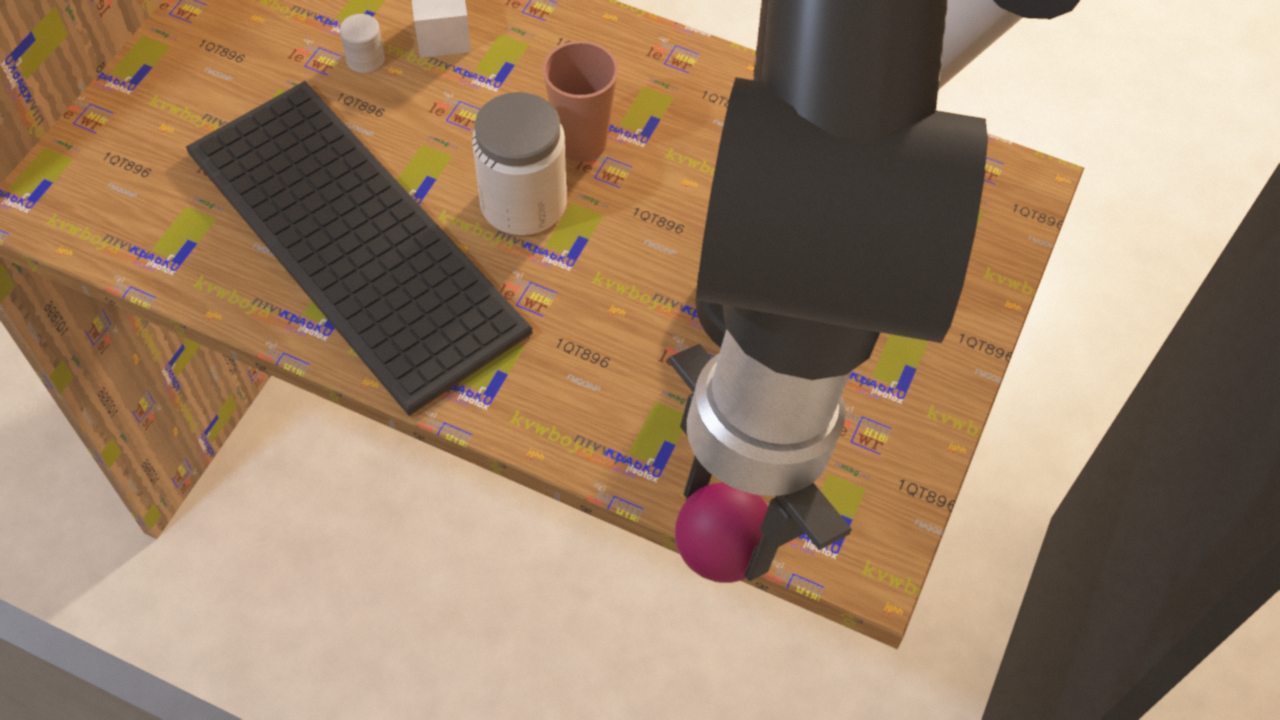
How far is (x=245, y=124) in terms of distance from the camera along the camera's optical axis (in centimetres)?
132.8

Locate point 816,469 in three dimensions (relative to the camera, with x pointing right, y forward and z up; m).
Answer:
(0.088, 0.708, -0.054)

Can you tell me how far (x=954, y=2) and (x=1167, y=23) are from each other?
1454 mm

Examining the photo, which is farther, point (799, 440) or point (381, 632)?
point (381, 632)

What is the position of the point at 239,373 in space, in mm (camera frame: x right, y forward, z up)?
(-531, 1891, -18)

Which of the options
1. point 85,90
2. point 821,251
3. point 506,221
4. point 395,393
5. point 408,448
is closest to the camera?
point 821,251

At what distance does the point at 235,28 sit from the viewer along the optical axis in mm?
1413

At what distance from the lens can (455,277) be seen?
4.086ft

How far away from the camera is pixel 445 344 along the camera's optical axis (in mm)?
1210

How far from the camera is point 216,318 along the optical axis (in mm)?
1238

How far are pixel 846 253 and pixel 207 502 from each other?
148.7 cm

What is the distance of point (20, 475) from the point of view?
1.897 metres

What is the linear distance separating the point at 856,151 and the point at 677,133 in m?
0.803

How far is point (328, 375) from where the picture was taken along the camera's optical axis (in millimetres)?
1212

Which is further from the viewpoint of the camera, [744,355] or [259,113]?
[259,113]

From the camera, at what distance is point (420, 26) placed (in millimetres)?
1362

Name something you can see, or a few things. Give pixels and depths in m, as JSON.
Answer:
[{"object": "keyboard", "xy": [360, 246], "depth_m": 1.264}, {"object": "jar", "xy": [520, 163], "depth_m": 1.202}]

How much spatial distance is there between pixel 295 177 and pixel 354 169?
5.3cm
